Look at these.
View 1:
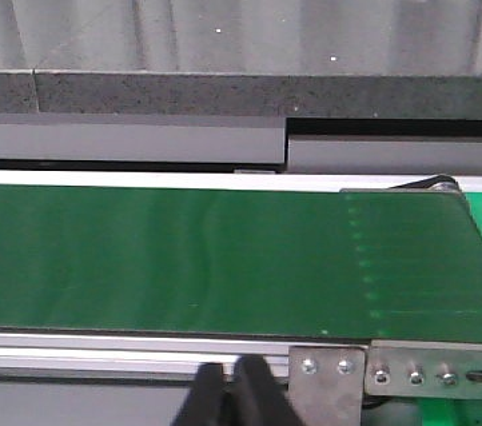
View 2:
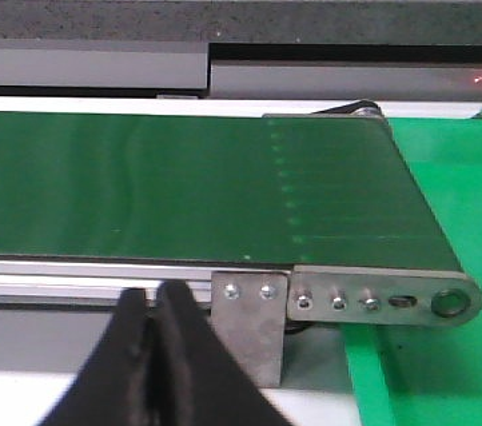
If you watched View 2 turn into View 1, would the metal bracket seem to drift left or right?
right

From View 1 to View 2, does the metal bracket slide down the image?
no

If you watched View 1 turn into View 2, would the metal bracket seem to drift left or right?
left

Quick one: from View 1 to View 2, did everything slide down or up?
up

